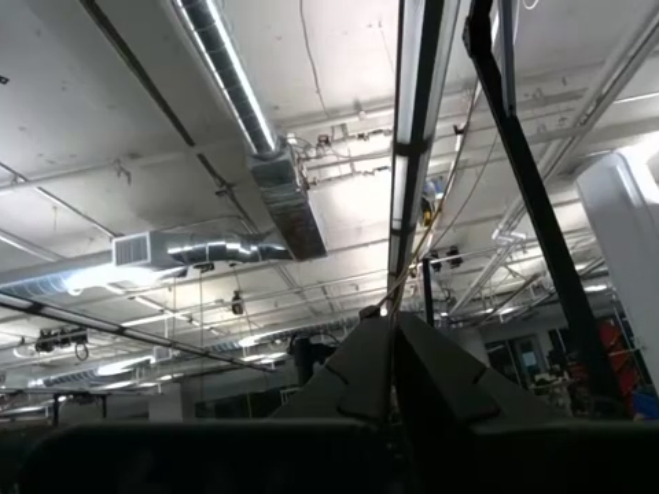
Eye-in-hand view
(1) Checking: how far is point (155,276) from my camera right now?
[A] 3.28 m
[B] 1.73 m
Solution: [A] 3.28 m
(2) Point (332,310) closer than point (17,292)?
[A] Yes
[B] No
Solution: [B] No
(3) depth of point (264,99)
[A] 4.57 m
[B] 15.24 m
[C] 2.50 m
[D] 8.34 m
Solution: [C] 2.50 m
